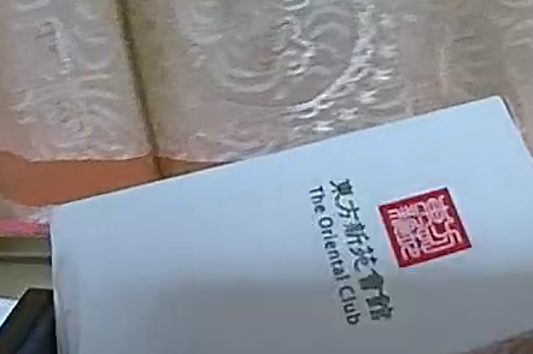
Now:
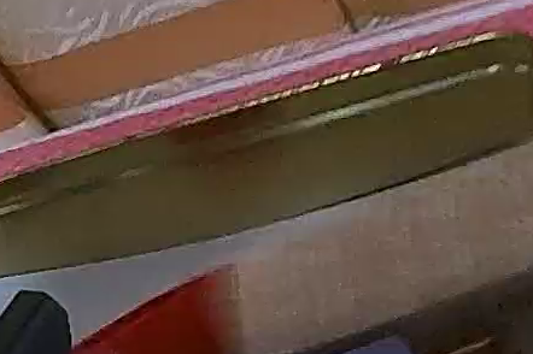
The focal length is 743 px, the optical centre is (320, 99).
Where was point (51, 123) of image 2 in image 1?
hidden
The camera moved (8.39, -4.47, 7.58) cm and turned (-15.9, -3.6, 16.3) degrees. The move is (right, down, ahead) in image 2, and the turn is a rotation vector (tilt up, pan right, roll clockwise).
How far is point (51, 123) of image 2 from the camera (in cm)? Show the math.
Same point in image 1: hidden, so can't triangulate
Depth by eye ≈ 35.0 cm
